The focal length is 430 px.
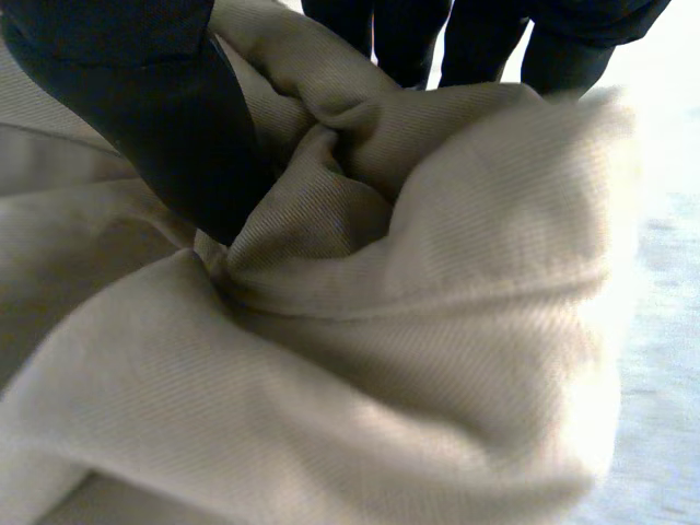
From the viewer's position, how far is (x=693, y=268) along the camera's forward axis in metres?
0.551

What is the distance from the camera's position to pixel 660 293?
54.7cm

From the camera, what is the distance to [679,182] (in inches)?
22.68

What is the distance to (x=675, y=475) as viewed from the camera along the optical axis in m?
0.499

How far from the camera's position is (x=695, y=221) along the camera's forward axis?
0.563m

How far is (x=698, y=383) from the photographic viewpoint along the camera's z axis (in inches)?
20.50

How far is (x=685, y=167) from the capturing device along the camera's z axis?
580 millimetres

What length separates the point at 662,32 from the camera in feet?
2.055

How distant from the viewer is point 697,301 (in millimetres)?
542
